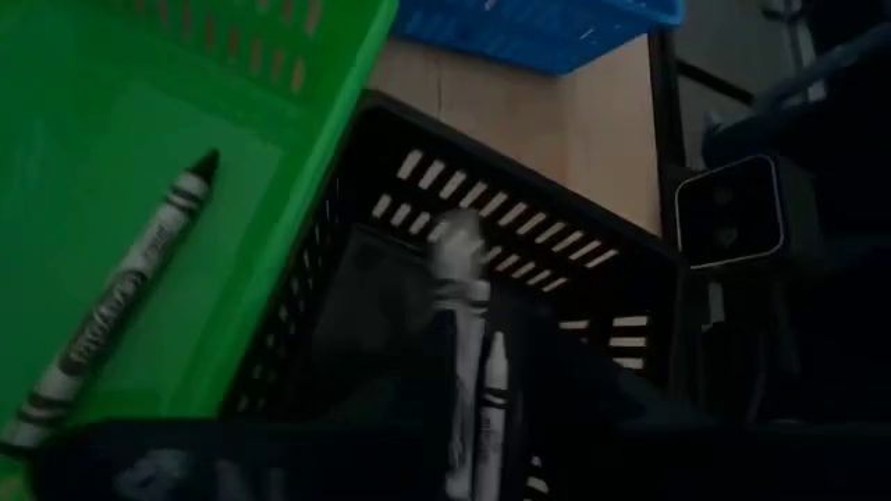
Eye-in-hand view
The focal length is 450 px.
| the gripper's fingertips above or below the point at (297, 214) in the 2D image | below |
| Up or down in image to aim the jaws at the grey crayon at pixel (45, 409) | down |
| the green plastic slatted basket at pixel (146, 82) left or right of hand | left |
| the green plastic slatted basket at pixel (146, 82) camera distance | 14 cm |
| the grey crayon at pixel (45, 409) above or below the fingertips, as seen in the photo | below |
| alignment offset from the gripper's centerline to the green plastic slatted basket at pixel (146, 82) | 10 cm to the left, 6 cm up |
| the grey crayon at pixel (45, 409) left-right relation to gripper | left |
